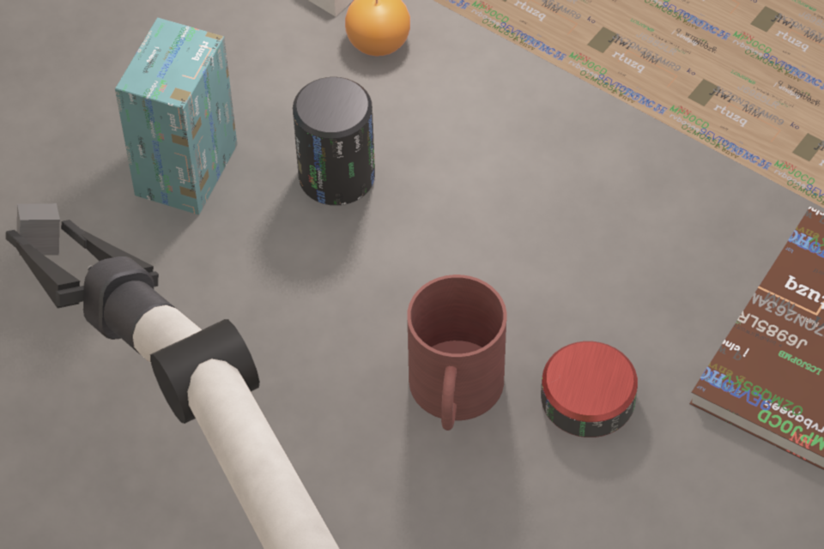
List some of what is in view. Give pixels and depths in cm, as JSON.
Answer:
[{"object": "mug", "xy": [457, 329], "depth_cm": 202.0}, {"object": "can", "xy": [334, 141], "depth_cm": 204.6}]

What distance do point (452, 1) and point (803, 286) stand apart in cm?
140.9

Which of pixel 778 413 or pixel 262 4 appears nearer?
pixel 778 413

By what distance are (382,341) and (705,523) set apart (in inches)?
13.38

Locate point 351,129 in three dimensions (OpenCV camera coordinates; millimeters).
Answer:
(-55, -133, 2045)

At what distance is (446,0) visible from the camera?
3356 mm

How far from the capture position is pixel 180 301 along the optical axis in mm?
2068

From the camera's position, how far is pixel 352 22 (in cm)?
220.3

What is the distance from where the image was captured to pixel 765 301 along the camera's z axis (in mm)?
2036

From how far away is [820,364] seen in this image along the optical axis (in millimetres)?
1995

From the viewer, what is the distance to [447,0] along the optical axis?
3356 millimetres

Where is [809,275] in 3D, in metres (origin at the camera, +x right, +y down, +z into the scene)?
(0.366, 0.001, 2.052)

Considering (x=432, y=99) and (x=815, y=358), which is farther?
(x=432, y=99)

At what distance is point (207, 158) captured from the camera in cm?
209.9

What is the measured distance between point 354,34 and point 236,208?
21.9 centimetres

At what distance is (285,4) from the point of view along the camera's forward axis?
89.79 inches

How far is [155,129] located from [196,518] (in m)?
0.362

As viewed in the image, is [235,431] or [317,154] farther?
[317,154]
